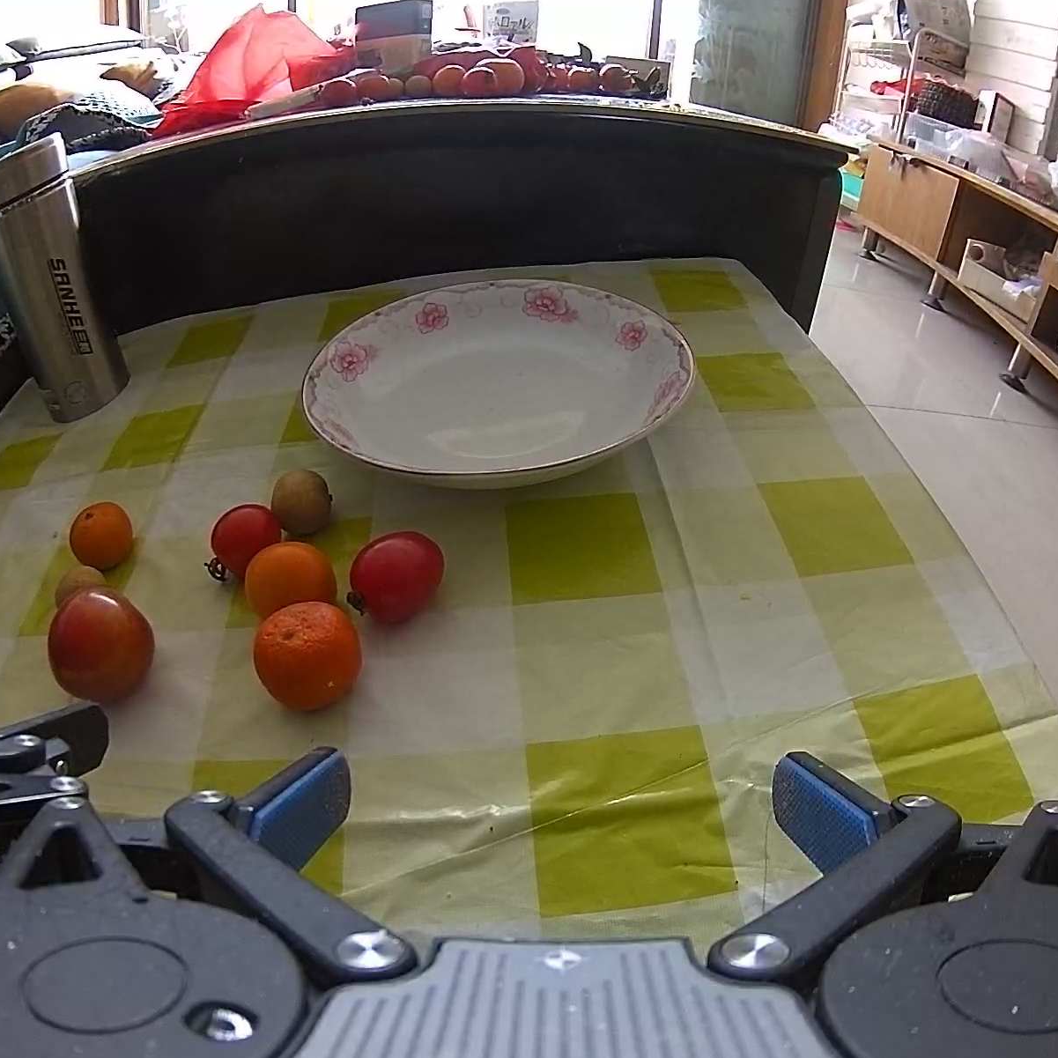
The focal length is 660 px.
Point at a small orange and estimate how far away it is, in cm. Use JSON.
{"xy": [307, 658], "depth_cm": 19.2}
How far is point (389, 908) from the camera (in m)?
0.165
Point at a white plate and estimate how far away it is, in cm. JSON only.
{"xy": [503, 383], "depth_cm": 32.3}
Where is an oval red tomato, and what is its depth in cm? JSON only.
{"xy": [395, 574], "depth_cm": 22.0}
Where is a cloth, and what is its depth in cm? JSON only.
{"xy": [562, 745], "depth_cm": 20.1}
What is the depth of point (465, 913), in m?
0.165
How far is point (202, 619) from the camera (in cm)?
23.1
